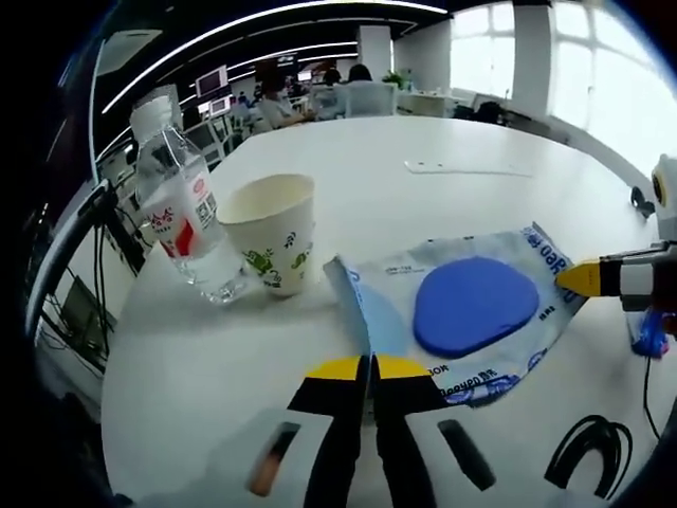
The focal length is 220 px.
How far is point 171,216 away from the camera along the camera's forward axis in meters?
0.11

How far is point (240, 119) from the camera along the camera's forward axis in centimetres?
327.4

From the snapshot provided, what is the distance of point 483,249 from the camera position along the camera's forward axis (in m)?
0.18

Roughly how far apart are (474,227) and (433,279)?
0.12m

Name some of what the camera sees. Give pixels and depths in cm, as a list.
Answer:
- wipes packet [465,312]: 14.1 cm
- cup [270,230]: 12.8 cm

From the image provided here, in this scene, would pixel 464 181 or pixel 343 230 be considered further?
pixel 464 181

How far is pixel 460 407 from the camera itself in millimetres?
59

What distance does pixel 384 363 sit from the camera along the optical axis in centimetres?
9.7

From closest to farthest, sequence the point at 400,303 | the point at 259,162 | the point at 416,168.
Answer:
the point at 400,303
the point at 416,168
the point at 259,162

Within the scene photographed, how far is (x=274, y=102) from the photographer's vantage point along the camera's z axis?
161.3 cm

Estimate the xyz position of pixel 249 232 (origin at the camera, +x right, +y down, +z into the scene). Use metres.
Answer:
(-0.068, -0.018, 0.125)

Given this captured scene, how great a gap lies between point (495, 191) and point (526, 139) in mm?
750

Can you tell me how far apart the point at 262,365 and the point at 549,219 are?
39.7 centimetres

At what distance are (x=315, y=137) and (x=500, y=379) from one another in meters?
0.65

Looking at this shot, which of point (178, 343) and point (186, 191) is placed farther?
point (178, 343)

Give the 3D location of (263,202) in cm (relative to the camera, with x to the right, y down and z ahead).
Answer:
(-7.9, -4.8, 16.6)

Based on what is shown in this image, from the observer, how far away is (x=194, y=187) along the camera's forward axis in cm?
11.1

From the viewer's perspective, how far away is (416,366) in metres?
0.09
